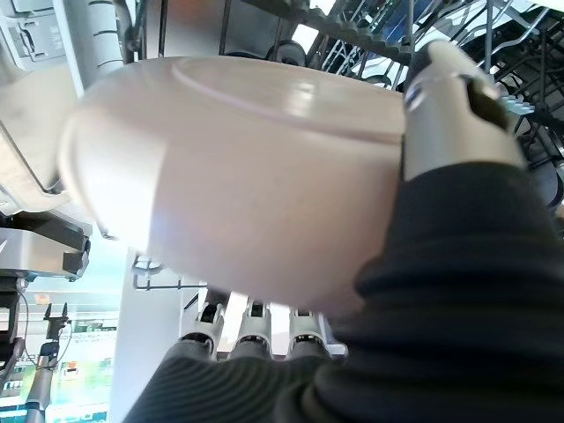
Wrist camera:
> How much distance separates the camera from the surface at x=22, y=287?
approximately 1.44 metres
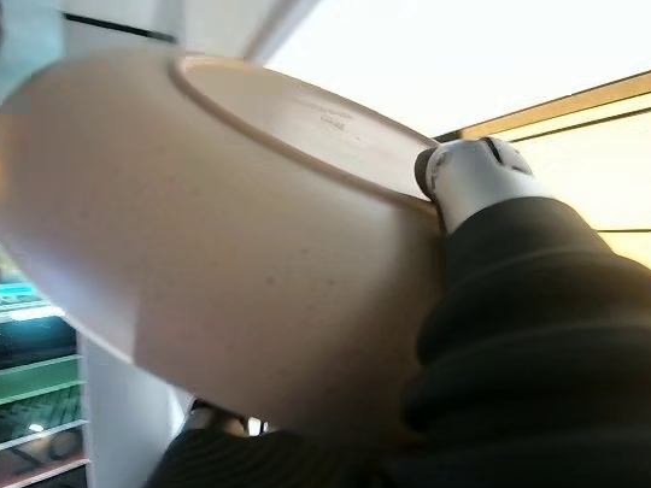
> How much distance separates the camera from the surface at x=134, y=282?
approximately 0.08 metres
